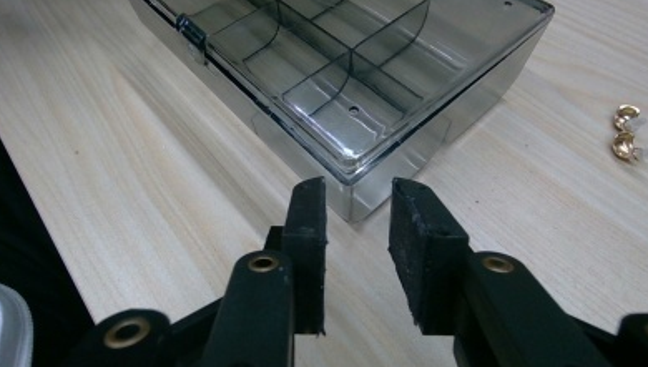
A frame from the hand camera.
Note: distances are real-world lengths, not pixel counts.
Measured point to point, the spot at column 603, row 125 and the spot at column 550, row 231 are 3 inches apart.
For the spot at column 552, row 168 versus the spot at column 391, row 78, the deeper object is the spot at column 391, row 78.
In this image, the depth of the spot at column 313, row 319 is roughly 3 inches.
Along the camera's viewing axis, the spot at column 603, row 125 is 7 inches out.
